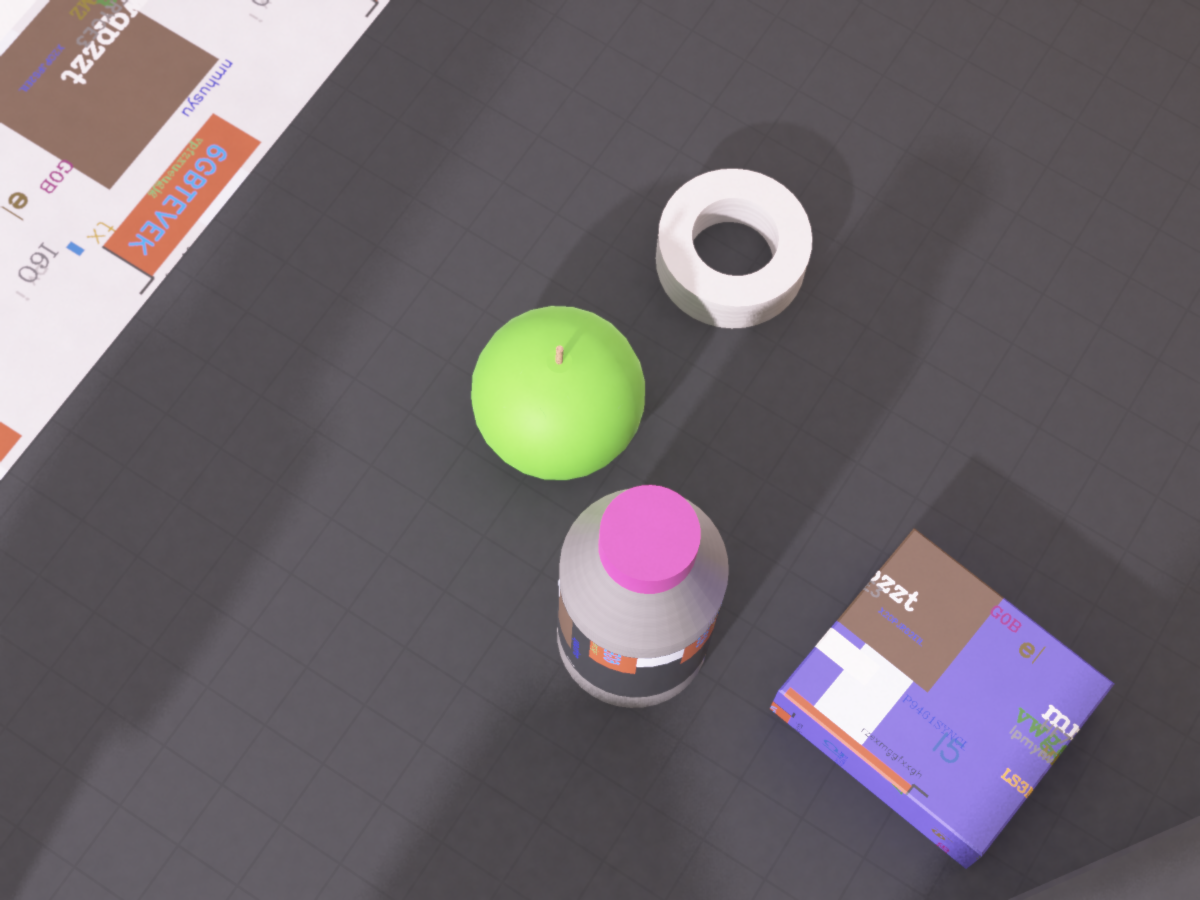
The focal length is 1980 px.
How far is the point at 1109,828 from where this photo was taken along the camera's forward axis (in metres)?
0.668

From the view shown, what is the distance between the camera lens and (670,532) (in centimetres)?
58.5

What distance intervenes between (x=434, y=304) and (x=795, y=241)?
5.31 inches

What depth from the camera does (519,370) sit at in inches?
26.13

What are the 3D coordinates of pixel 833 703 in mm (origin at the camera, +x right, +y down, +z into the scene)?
(77, 84, 653)

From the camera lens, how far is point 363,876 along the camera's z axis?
2.149ft

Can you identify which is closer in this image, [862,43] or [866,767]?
[866,767]

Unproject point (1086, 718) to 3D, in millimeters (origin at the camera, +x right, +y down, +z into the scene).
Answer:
(161, 89, 655)

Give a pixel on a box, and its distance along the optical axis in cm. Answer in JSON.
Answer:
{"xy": [941, 698], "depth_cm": 65.5}

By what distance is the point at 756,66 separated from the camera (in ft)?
2.530

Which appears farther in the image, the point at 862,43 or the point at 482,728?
the point at 862,43

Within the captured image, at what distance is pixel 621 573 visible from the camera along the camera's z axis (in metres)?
0.581

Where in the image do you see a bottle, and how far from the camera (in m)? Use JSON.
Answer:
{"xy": [639, 595], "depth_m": 0.594}

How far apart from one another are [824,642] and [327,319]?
0.717ft

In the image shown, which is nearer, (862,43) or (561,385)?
(561,385)

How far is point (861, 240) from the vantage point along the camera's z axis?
0.745 metres

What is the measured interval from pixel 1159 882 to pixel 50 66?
1139 mm

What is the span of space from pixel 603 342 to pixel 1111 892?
248mm

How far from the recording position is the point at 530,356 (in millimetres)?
664
